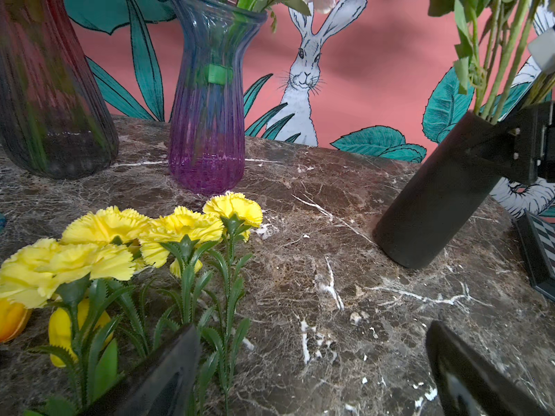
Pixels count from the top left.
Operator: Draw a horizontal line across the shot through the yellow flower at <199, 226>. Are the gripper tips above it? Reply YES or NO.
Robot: NO
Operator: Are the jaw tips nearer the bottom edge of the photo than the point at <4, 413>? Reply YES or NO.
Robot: NO
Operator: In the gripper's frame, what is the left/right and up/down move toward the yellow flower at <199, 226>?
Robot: left by 0.109 meters, down by 0.036 meters
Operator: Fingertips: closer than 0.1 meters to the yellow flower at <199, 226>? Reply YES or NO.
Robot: NO
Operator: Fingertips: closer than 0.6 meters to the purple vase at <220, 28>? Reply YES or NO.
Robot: YES
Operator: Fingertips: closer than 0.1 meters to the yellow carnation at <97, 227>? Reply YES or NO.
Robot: NO
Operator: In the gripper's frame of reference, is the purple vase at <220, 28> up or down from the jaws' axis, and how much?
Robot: up by 0.127 meters
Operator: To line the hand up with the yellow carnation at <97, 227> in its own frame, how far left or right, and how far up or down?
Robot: left by 0.185 meters, down by 0.023 meters
